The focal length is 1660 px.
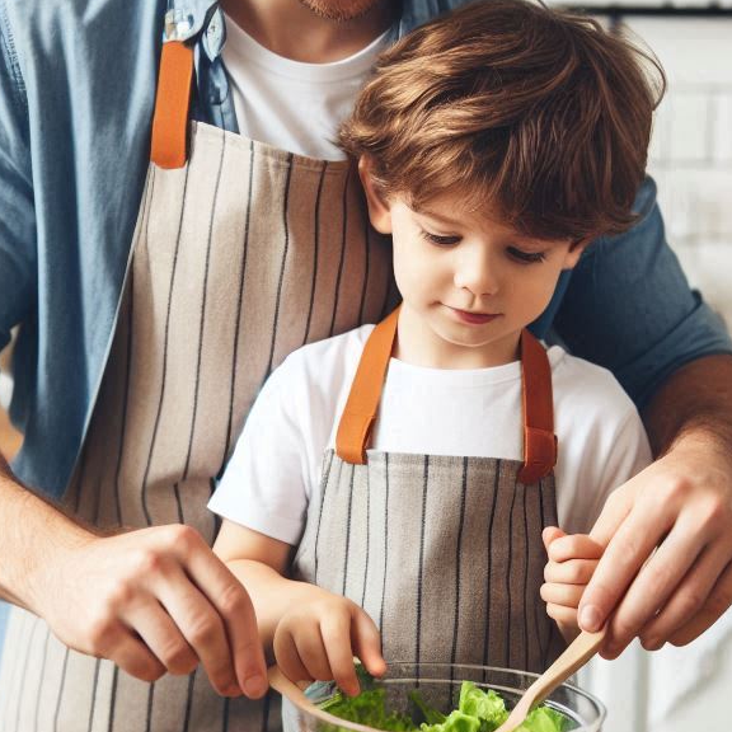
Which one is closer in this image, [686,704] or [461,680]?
[461,680]

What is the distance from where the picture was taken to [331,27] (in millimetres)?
1649

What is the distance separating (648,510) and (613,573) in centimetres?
6

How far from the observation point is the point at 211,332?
1585mm

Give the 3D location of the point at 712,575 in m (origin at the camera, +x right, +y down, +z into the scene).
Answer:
(0.27, 0.16, 1.30)

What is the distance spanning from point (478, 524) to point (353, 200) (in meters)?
0.34

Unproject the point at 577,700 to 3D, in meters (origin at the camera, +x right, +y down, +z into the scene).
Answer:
(0.16, 0.25, 1.24)

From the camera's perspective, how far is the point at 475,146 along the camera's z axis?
139 cm

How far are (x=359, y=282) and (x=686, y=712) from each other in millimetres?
1177

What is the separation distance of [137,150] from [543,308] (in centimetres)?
41

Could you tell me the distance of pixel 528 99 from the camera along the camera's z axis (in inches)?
55.7

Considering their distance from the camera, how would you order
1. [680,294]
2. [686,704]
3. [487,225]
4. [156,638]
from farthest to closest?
[686,704] → [680,294] → [487,225] → [156,638]

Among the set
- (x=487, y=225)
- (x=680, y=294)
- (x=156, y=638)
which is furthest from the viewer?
(x=680, y=294)

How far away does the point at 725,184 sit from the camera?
291 cm

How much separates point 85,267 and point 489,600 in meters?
0.49

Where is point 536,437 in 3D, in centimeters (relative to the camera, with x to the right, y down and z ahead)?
(16, 7, 150)

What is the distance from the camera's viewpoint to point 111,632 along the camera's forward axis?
116 centimetres

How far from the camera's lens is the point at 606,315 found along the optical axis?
1.70m

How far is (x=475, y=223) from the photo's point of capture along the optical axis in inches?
55.3

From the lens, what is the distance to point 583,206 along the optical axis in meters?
1.42

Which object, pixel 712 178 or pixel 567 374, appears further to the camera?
pixel 712 178

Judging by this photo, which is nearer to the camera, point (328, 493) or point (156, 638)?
point (156, 638)

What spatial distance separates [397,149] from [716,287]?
1625 millimetres
